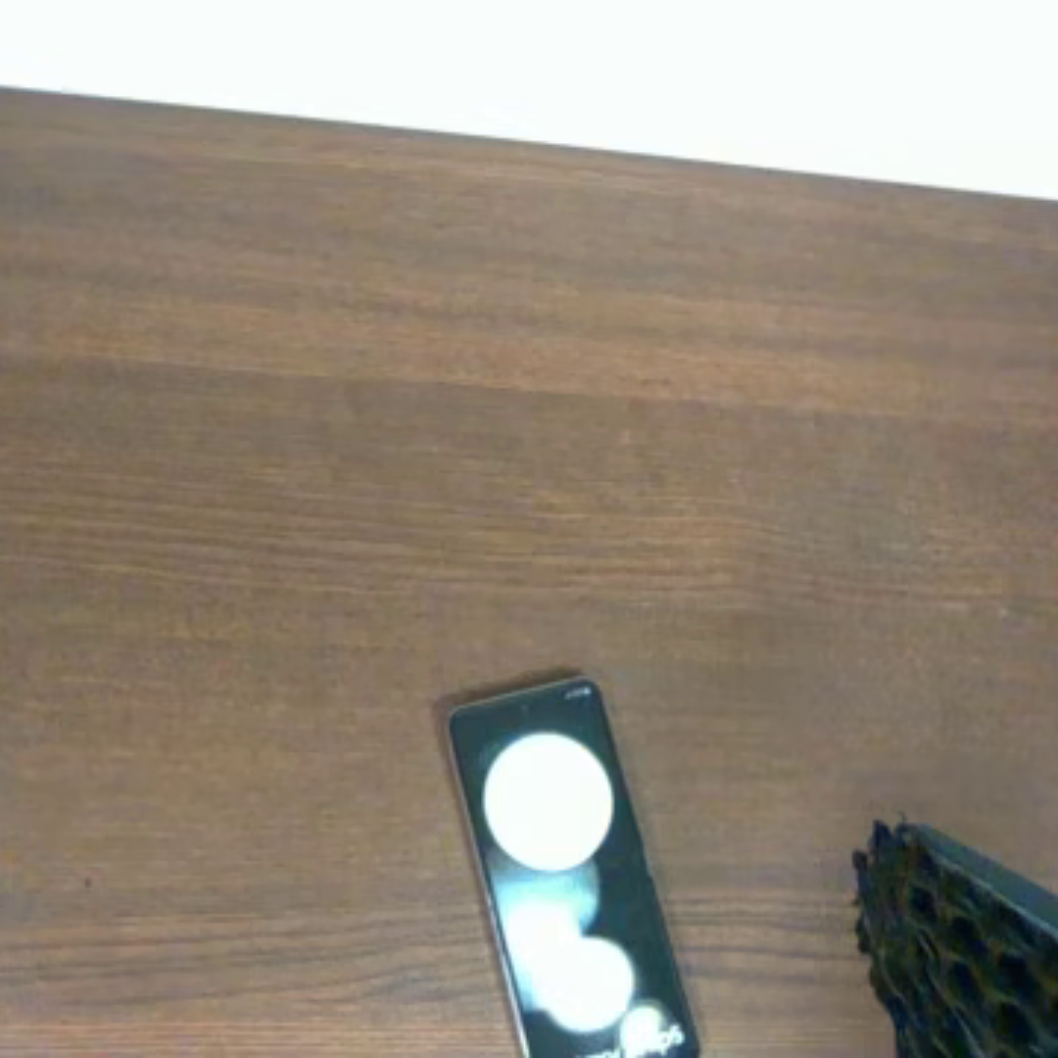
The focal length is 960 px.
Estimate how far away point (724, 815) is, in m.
0.426
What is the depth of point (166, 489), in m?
0.434
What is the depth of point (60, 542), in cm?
42.0
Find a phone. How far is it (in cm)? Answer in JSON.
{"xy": [592, 974], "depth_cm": 39.3}
